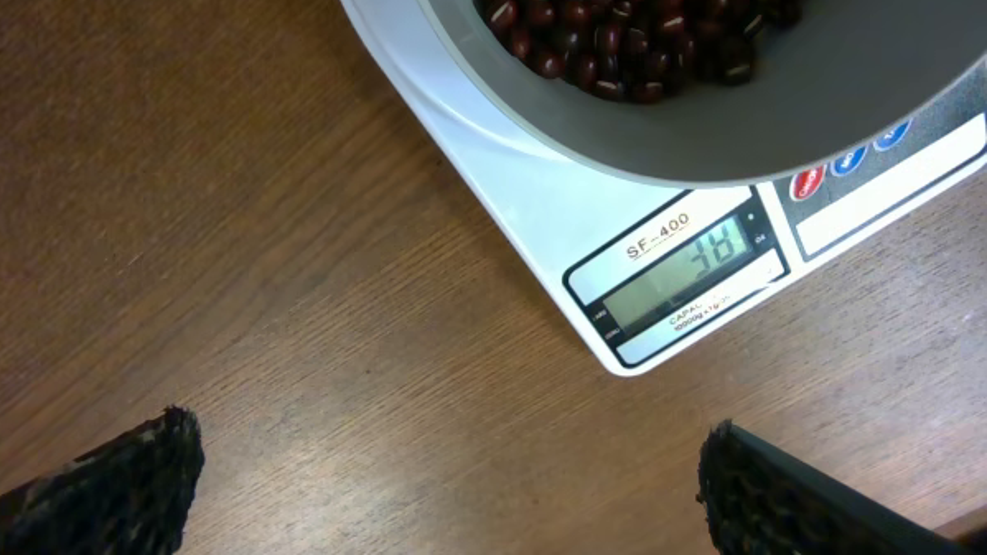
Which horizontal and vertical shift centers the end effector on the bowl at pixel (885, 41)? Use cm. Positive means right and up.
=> 8.6, 6.5
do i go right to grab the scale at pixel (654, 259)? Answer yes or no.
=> yes
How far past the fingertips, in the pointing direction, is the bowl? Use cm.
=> 4.5
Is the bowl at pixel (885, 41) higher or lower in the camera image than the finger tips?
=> higher
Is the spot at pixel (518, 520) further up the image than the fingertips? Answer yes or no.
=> no
